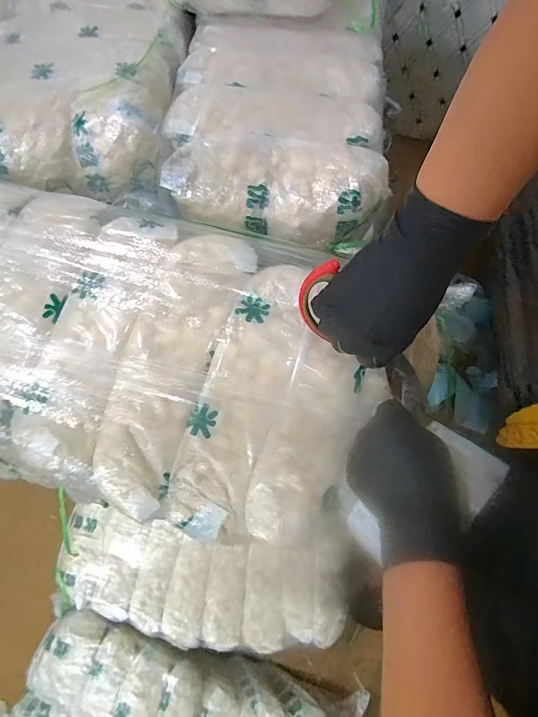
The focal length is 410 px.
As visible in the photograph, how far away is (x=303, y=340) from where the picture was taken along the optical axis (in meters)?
0.382

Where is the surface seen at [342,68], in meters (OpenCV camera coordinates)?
(0.097, -0.382, 0.497)

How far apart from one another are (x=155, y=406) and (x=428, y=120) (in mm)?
1668

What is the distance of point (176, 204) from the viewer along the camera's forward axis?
47.8 centimetres

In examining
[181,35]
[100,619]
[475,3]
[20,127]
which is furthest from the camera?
[475,3]

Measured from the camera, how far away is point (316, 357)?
1.254ft

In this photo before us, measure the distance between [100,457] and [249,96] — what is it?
45.0 centimetres

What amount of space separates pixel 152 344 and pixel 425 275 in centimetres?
24.5

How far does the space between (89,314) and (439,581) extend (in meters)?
0.353

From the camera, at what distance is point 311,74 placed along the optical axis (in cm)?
50.3

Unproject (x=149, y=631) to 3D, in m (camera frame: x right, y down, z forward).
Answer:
(-0.248, 0.569, 0.938)

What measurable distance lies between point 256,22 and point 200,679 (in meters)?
1.167

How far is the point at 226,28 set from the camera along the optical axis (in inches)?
20.73

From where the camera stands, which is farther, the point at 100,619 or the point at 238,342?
the point at 100,619

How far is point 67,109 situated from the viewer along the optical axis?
488 mm

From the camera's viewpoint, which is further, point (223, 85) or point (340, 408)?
point (223, 85)

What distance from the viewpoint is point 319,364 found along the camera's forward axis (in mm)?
382

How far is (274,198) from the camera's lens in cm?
46.7

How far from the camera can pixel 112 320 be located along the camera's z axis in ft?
1.281

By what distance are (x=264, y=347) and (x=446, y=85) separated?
1570mm

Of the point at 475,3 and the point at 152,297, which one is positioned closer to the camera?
the point at 152,297

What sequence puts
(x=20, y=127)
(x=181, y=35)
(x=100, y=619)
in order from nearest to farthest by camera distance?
(x=20, y=127) < (x=181, y=35) < (x=100, y=619)

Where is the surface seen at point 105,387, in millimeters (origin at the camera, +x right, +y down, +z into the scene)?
(-146, 24, 379)
